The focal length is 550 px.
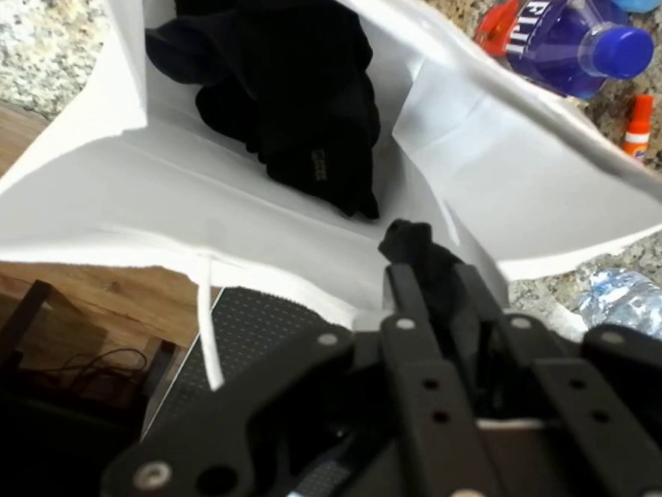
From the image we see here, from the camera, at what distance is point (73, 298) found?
147.8 centimetres

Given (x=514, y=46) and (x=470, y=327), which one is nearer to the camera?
(x=470, y=327)

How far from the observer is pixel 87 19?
0.441 m

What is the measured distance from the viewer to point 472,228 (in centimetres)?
23.9

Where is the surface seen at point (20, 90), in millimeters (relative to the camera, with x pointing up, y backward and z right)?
(130, -457, -256)

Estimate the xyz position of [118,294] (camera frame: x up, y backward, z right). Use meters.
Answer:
(-0.125, -1.492, -0.575)

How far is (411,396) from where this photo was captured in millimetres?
94

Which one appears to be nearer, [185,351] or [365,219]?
[365,219]

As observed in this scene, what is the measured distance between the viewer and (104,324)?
1523mm

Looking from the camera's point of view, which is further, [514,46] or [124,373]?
[124,373]

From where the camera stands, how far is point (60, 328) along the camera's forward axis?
151.1cm

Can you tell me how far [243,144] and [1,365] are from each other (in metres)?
0.982

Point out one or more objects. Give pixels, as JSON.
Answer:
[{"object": "black fabric sock", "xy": [408, 241]}]

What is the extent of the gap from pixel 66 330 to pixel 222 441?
1.602 m

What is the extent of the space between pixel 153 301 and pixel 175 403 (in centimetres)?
35.3

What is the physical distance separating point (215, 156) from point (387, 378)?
12.36 inches

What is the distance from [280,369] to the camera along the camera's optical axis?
109 millimetres

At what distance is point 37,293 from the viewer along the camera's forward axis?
4.617ft
